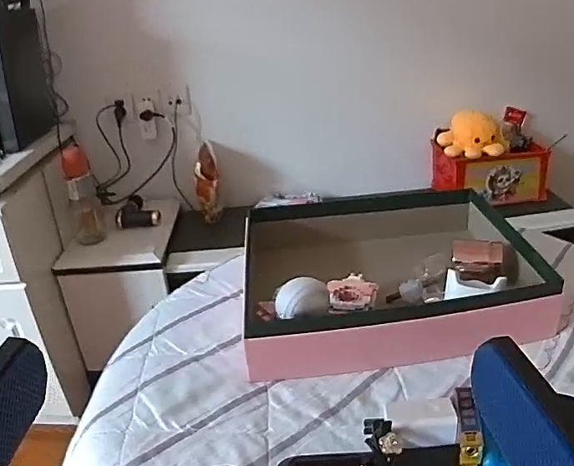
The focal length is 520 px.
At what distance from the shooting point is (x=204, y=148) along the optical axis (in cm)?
143.8

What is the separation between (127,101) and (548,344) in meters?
1.327

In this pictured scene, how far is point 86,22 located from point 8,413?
149.0 centimetres

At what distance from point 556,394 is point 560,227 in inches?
54.71

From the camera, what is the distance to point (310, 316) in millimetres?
413

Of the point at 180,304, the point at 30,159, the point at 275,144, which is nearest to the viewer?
the point at 180,304

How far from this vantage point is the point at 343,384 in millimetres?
402

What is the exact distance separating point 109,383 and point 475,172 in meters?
1.211

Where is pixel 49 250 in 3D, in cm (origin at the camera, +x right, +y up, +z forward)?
(-60.3, -5.1, 121.8)

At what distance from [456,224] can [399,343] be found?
26.3 cm

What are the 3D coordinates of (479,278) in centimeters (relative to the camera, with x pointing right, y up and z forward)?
(18.9, -4.7, 48.1)

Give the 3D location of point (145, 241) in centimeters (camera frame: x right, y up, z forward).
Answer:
(-36.7, -2.5, 131.0)

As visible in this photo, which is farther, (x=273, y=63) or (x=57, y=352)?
(x=273, y=63)

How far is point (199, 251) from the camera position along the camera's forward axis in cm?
132.9

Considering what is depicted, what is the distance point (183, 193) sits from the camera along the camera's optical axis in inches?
60.84

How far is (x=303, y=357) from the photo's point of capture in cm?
40.6

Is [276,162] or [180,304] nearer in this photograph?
[180,304]

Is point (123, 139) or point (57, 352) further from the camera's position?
point (123, 139)

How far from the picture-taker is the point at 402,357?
16.24 inches

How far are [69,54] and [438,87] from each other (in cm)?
111.3

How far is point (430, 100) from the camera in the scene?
1494 mm

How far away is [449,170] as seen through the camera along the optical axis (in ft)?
4.668

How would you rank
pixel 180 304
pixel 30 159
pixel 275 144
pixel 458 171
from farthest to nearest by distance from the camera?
pixel 275 144, pixel 458 171, pixel 30 159, pixel 180 304
